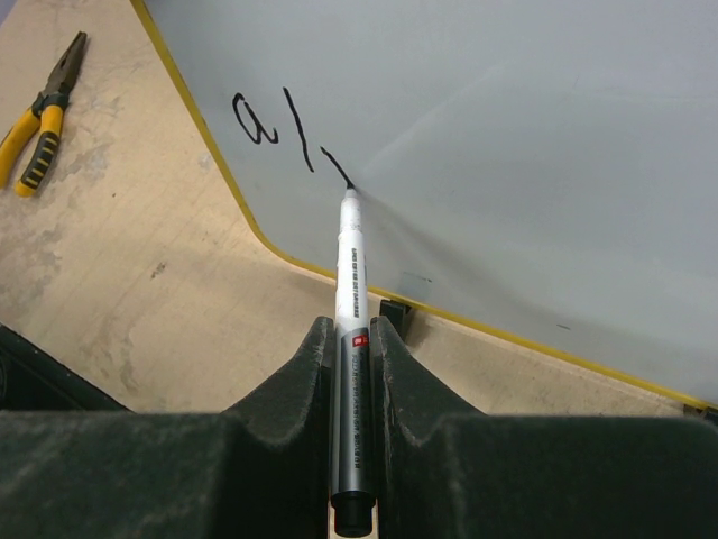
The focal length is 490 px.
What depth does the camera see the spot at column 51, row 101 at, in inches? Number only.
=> 17
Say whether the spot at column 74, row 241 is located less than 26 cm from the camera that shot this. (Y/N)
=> N
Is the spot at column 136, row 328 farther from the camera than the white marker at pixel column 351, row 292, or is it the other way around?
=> spot at column 136, row 328
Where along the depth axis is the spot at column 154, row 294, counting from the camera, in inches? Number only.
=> 14
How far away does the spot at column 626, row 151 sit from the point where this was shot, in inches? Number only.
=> 5
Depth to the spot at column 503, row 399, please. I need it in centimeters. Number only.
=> 25
